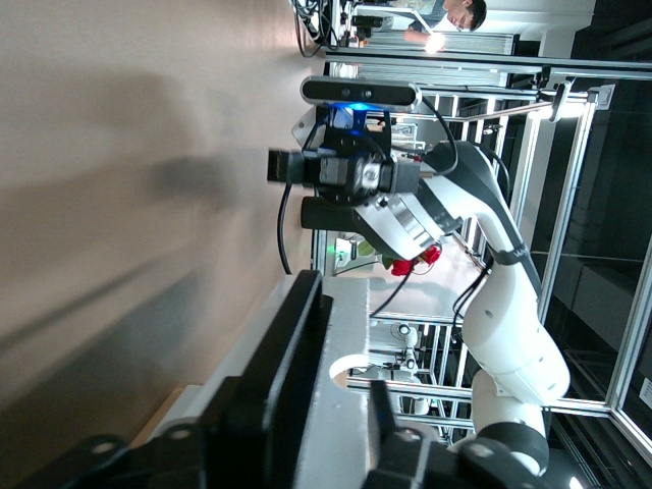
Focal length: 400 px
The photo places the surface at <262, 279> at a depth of 29 in.
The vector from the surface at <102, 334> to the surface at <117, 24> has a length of 8 in.
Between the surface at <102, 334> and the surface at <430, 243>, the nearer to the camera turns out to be the surface at <102, 334>.
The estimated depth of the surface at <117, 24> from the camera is 11 in.
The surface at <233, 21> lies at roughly 19 in from the camera.
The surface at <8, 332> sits 8 in from the camera.
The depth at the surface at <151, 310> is 14 in.
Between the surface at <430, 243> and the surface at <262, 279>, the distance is 14 in.
